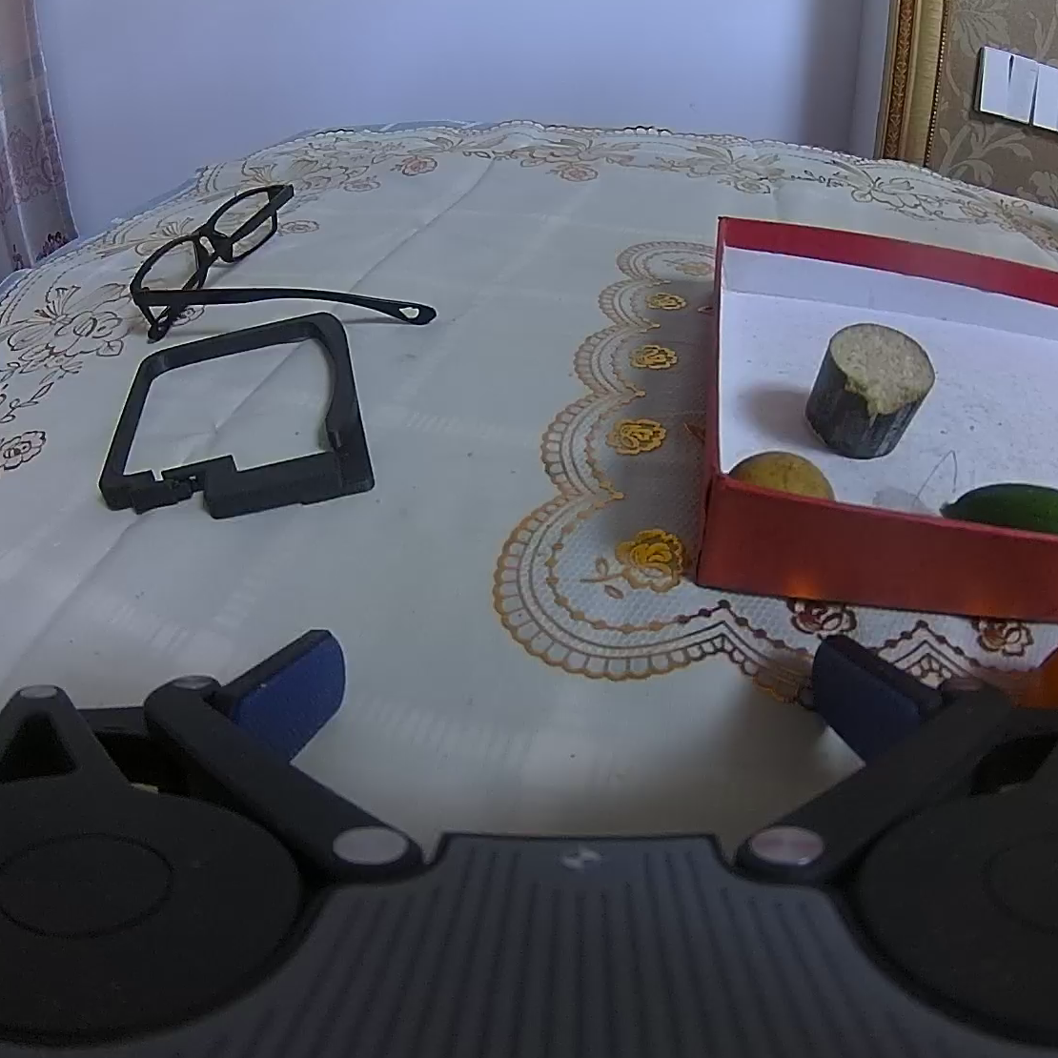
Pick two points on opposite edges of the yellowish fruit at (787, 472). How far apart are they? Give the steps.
Physical span ~ 2.3 cm
Endpoints: (737, 464), (828, 480)
Span in the image = sqrt((828 - 737)**2 + (480 - 464)**2) = 92 px
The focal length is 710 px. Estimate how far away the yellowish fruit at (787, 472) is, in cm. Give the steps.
Depth = focal length * physical span / span in the image = 710 * 2.3 / 92 = 17.7 cm
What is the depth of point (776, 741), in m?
0.14
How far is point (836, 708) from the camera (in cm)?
12.1
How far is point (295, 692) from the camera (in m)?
0.11
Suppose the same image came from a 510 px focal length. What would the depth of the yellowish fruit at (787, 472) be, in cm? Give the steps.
Depth = focal length * physical span / span in the image = 510 * 2.3 / 92 = 12.8 cm
